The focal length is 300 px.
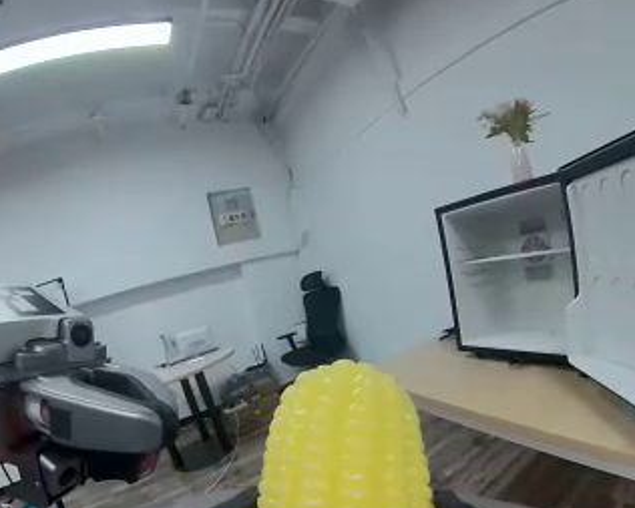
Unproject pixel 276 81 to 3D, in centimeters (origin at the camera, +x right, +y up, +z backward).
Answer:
(-43.9, 180.1, -316.5)

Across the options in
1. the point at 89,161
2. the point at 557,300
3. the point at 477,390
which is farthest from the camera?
the point at 89,161

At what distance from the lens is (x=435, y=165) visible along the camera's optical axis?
184.4 centimetres

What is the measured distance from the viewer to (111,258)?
2.658 metres

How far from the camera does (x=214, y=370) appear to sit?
2837 millimetres

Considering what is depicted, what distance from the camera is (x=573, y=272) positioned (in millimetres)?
533

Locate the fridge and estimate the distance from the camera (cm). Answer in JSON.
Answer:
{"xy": [511, 280], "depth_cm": 90.9}

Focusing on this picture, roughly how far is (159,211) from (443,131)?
2.555m

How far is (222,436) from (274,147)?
120.37 inches

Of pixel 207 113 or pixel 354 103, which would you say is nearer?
pixel 354 103

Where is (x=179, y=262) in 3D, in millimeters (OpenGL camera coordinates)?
(-1333, -36, -2928)

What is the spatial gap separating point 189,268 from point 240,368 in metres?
1.122

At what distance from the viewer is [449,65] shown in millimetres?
1654

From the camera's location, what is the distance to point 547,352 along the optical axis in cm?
63.1

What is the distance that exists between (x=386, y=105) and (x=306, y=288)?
187.5cm

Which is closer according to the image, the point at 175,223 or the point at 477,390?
the point at 477,390

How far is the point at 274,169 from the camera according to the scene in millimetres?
3576

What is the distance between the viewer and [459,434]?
4.828 feet
